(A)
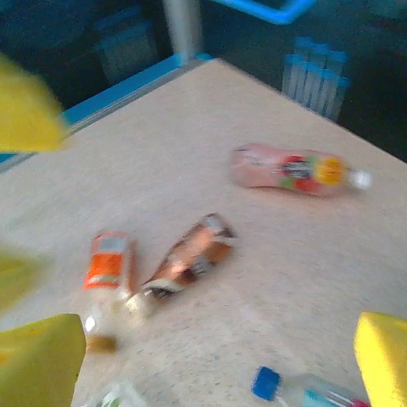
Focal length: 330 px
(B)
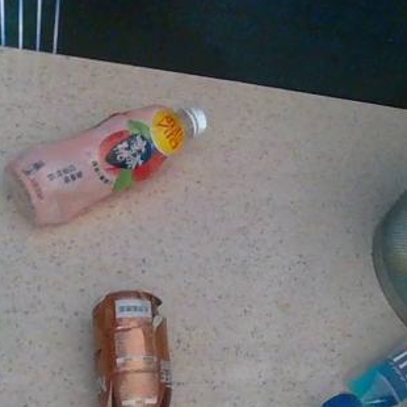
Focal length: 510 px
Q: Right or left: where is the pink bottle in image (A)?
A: right
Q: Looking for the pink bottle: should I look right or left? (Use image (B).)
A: left
